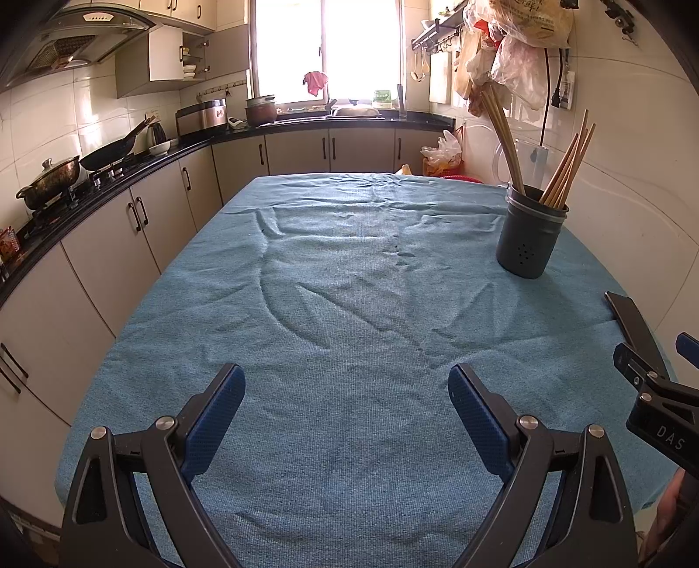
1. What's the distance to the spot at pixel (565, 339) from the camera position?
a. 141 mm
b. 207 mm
b. 207 mm
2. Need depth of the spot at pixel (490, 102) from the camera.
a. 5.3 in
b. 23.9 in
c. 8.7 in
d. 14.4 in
c. 8.7 in
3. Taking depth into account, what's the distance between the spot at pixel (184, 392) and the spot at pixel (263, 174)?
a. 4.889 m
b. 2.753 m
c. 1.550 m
c. 1.550 m
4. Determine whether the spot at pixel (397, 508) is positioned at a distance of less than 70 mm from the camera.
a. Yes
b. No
b. No
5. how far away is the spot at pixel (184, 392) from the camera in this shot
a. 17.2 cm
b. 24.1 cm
a. 17.2 cm
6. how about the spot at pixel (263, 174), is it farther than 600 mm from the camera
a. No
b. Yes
b. Yes
